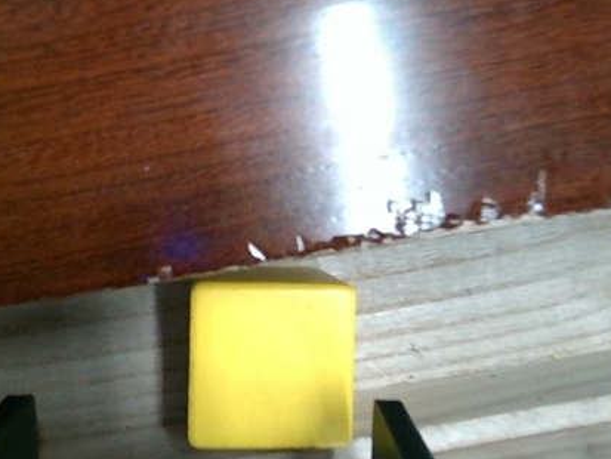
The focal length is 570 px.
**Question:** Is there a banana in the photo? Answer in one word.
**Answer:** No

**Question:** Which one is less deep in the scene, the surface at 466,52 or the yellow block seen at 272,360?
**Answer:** the surface at 466,52

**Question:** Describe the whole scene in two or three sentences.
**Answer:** A plain yellow block with rounded edges sits beside the chipped edge of a glossy reddish-brown wooden surface. Below that edge is paler, grained wood, and a bright reflection shines on the dark wood. Dark gripper fingertips show at the bottom of the view, one on each side of the block.

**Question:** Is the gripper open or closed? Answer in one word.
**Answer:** Open

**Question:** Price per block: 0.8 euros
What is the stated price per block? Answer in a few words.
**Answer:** 0.8 euros

